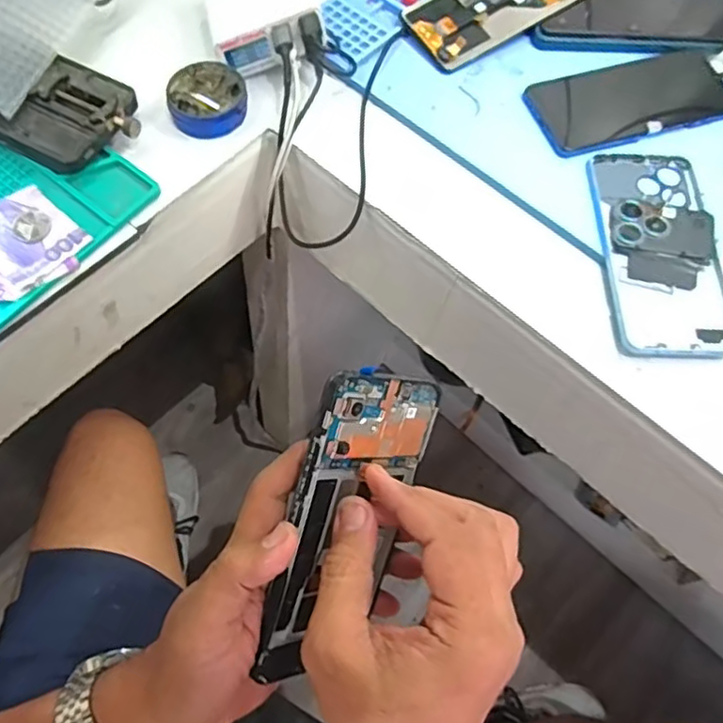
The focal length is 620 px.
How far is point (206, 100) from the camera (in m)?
0.482
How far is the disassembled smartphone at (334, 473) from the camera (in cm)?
30.7
